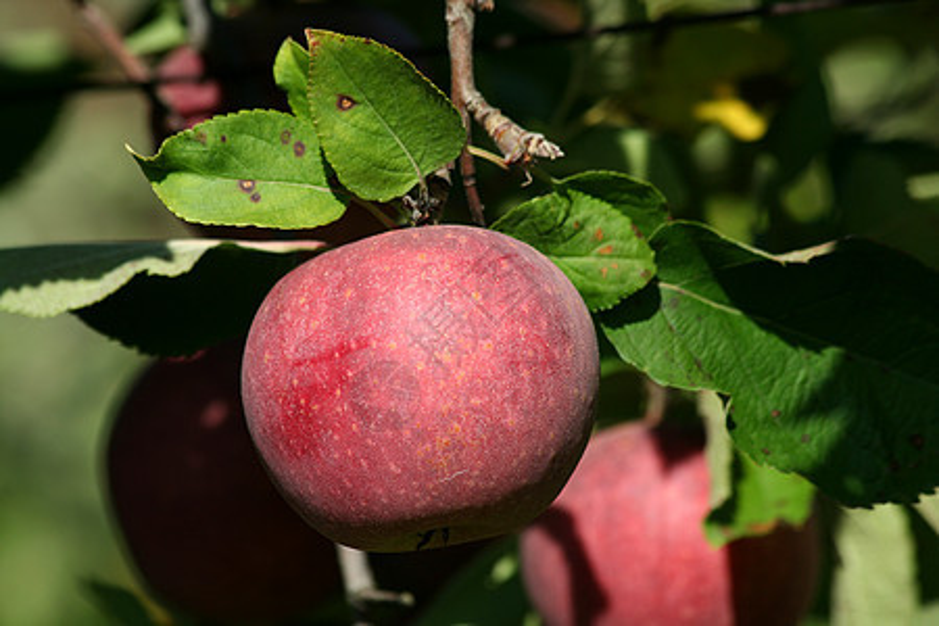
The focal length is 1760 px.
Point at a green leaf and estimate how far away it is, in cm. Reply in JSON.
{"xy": [245, 172], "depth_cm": 40.9}
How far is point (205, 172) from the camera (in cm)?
40.7
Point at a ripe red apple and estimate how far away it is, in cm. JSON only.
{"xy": [422, 384], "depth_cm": 38.0}
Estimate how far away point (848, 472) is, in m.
0.438
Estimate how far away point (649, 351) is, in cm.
43.5
